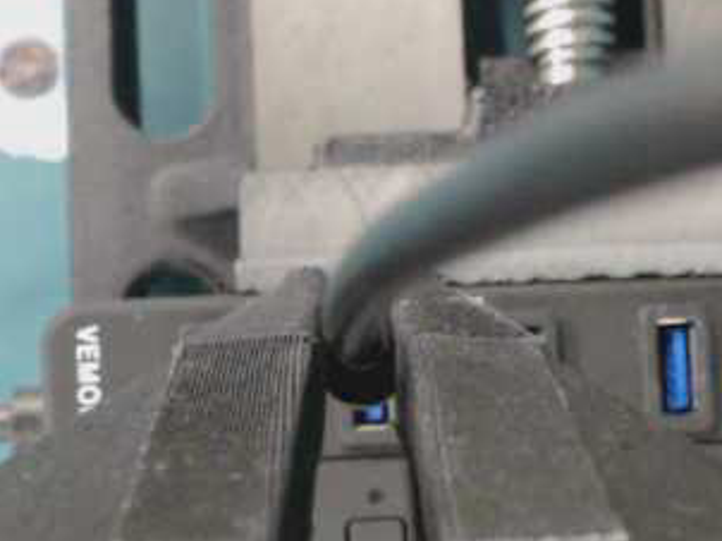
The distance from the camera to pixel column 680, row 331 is 21.0 centimetres.
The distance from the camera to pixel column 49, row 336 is 20.8 centimetres.
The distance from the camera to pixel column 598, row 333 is 20.9 centimetres.
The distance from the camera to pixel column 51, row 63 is 26.8 centimetres.
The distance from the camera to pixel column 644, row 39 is 25.1 centimetres.
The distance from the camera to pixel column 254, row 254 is 21.3 centimetres.
